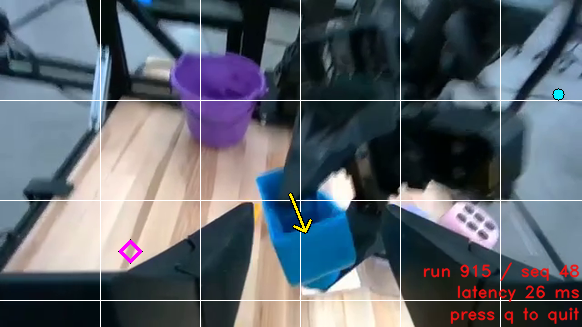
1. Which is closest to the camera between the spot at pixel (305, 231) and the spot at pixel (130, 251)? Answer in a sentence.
The spot at pixel (305, 231) is nearer.
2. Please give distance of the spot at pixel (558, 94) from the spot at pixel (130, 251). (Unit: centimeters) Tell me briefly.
464.5 cm or so.
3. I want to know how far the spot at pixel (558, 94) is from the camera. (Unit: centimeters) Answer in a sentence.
The spot at pixel (558, 94) sits about 346.5 cm away.
